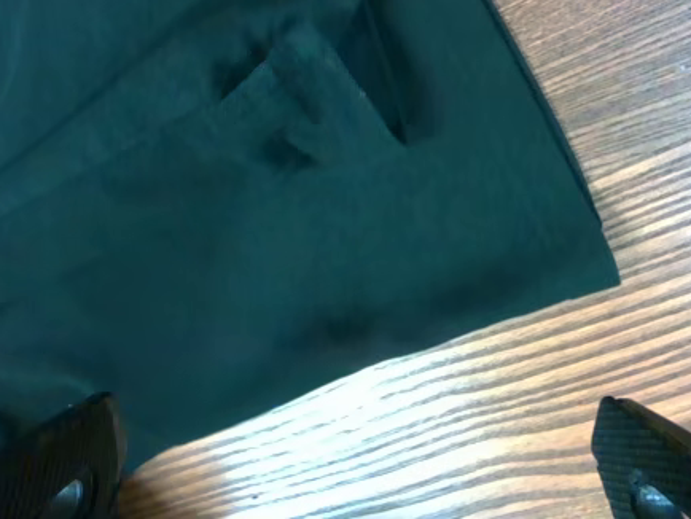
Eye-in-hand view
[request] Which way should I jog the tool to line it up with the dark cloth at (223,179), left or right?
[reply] Left
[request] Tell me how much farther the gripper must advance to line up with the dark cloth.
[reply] Approx. 15 cm
